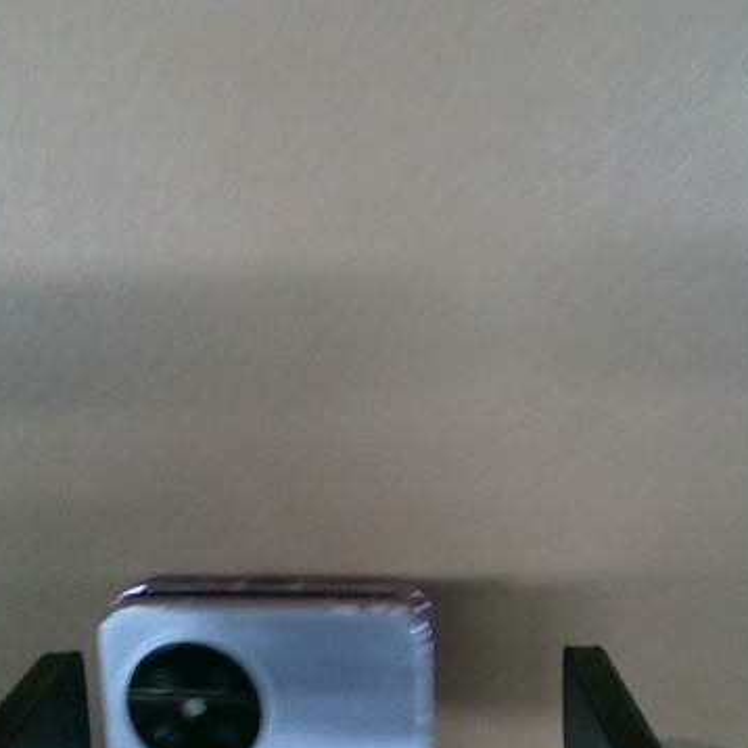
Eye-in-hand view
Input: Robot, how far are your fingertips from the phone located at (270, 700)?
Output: 1.6 cm
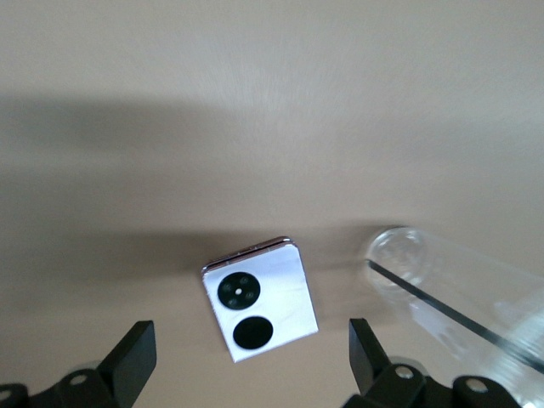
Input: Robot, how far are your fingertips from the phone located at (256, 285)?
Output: 8.3 cm
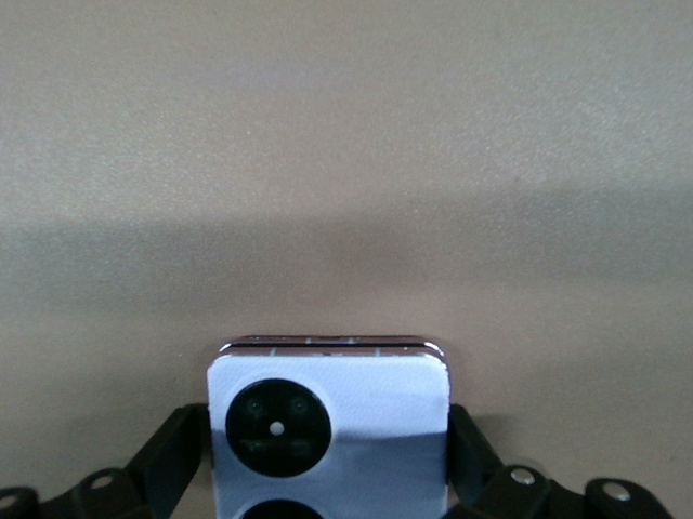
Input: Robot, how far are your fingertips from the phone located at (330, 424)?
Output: 4.1 cm
